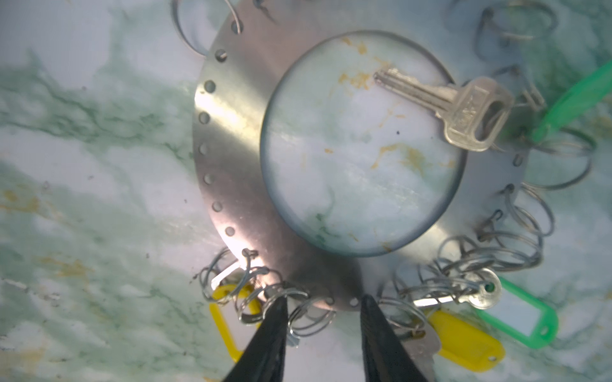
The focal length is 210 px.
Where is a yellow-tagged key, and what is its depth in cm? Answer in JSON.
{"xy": [470, 348], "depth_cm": 11.1}
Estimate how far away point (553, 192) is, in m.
0.098
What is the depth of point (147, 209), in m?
0.097
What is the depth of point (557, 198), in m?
0.098
